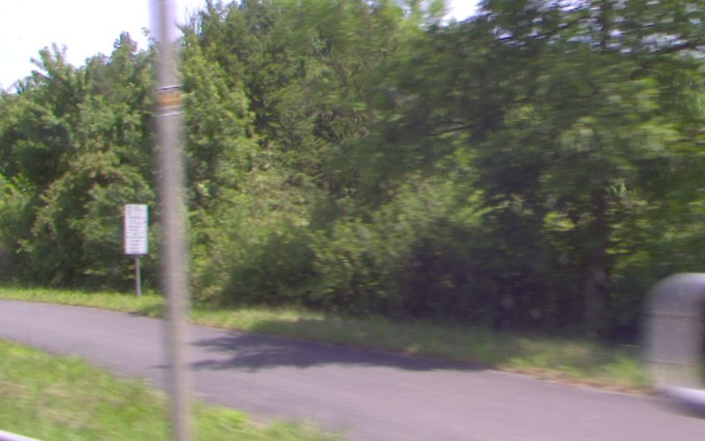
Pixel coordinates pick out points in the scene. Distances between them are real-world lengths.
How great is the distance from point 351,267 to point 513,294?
303cm

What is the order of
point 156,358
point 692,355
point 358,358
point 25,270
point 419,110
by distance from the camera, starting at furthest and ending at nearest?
1. point 25,270
2. point 419,110
3. point 156,358
4. point 358,358
5. point 692,355

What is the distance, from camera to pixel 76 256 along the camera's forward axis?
862 inches

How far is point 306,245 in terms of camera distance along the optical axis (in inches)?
520

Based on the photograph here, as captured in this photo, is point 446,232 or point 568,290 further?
point 446,232

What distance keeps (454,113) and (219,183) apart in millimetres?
10235

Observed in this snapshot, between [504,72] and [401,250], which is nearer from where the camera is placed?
[504,72]

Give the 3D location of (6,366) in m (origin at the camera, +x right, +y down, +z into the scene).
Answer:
(-3.09, 1.28, 7.87)

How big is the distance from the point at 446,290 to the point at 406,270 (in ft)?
2.04

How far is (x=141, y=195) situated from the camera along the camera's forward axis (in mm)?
18728

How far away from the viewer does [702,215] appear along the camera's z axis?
6.89 metres

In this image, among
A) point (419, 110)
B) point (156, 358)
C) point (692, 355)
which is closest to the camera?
point (692, 355)

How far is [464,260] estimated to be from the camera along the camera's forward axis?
33.6ft

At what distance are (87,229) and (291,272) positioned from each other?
298 inches

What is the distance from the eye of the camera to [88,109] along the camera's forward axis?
914 inches

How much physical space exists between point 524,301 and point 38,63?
58.6 ft

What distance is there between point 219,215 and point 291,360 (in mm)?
10511

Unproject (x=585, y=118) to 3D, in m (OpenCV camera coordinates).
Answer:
(2.15, -0.91, 7.15)

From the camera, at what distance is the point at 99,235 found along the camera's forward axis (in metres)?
19.0

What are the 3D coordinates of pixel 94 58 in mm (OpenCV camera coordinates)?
(-6645, -4085, 22459)

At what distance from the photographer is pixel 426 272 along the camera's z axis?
448 inches

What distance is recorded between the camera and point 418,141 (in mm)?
8960

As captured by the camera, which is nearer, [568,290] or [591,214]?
[591,214]
